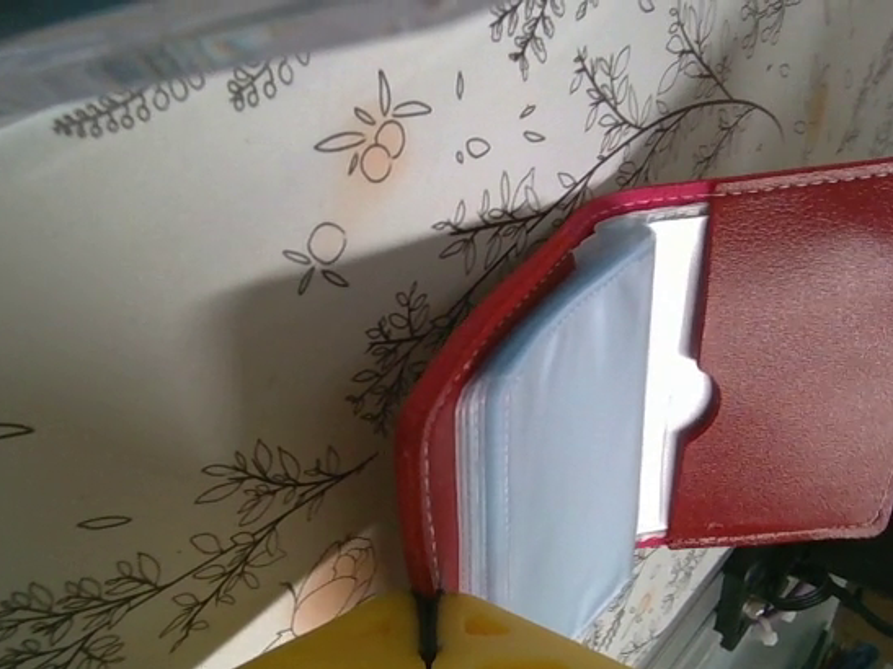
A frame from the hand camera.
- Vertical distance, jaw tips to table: 1.9 centimetres
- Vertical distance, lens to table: 6.9 centimetres
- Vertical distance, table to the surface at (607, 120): 0.0 centimetres
